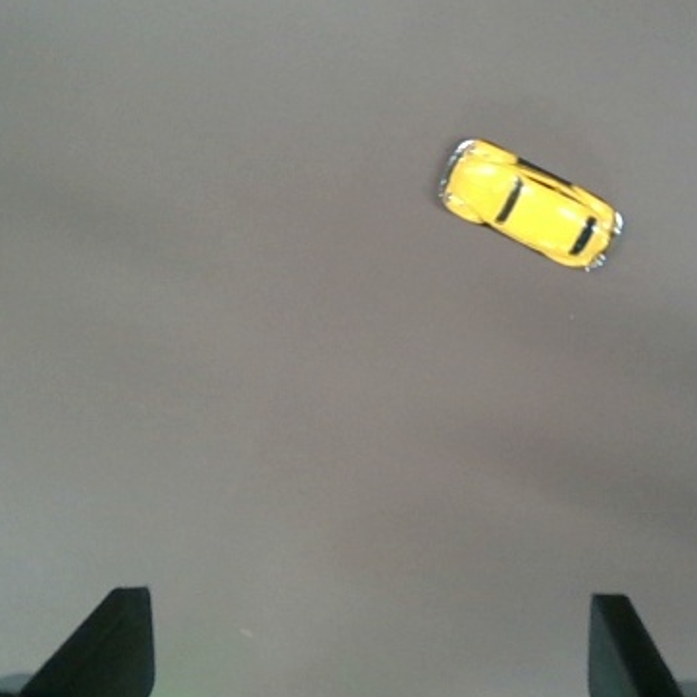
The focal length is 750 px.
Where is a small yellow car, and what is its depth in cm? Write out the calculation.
Pixel: (530, 206)
Endpoints: (446, 166), (609, 245)
Size in pixels = √((609 - 446)² + (245 - 166)²) = 181 px
Actual size ≈ 11.1 cm
Distance = focal length × actual size / size in pixels = 750 × 11.1 / 181 = 46.0 cm
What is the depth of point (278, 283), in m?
0.50
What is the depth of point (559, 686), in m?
0.59
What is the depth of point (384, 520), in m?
0.55
